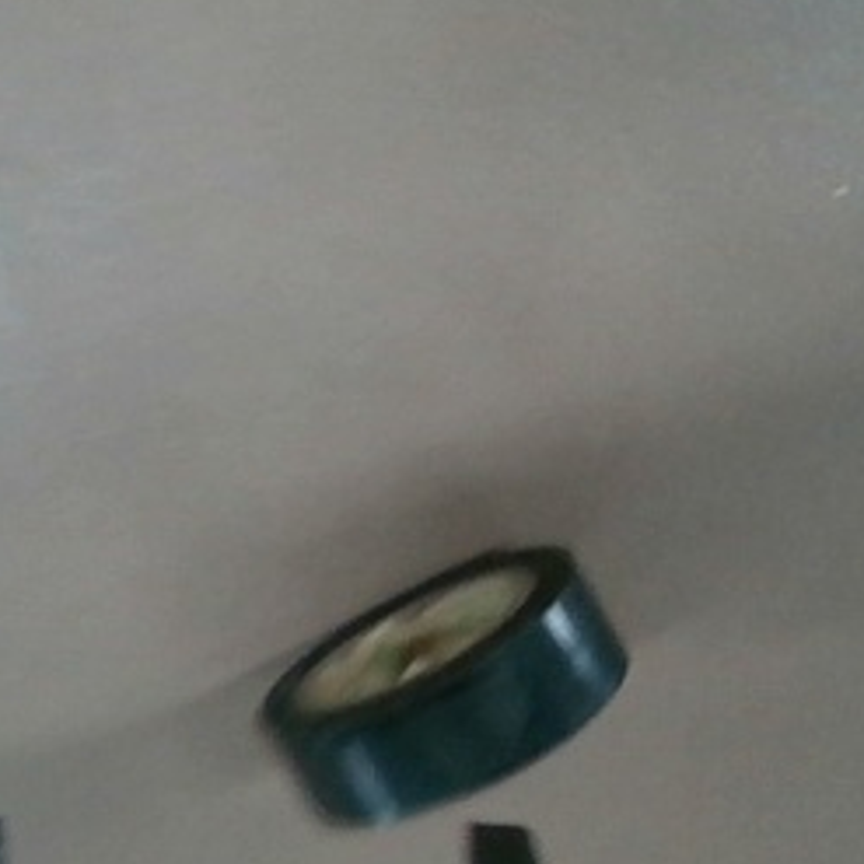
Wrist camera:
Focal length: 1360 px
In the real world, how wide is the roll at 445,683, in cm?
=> 5.2cm
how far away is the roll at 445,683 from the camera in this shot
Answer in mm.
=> 192mm
